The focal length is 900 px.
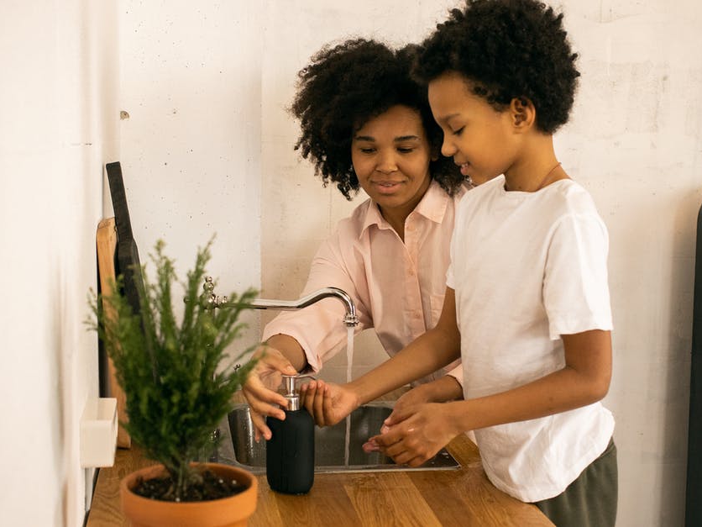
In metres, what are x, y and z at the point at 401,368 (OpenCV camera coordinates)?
(0.09, 0.19, 1.59)

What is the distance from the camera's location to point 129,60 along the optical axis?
7.03ft

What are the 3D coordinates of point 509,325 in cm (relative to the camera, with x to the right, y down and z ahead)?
(24, 9, 136)

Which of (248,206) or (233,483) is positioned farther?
(248,206)

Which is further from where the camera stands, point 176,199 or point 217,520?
point 176,199

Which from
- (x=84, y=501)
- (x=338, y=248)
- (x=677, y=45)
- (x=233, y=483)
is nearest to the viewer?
(x=233, y=483)

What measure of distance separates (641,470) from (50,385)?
2331 millimetres

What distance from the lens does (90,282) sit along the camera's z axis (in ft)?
3.77

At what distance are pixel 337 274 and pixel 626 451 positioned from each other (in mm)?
1148

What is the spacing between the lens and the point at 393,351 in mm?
2060

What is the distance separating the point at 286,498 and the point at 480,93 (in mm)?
670

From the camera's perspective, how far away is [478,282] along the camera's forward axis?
4.61 feet

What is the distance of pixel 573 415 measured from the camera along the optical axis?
138 cm

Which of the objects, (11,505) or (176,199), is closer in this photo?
(11,505)

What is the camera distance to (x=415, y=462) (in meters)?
1.36

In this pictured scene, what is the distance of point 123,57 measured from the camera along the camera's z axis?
2.14 meters

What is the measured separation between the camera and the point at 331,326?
197 cm

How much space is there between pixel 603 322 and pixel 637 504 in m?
1.63

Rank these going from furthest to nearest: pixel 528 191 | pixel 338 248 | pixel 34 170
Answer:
1. pixel 338 248
2. pixel 528 191
3. pixel 34 170

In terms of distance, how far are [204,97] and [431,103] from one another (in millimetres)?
886

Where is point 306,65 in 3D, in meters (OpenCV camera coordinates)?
(-0.11, -0.50, 2.27)

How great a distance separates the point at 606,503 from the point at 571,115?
4.37ft

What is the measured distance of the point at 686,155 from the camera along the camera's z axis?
99.6 inches
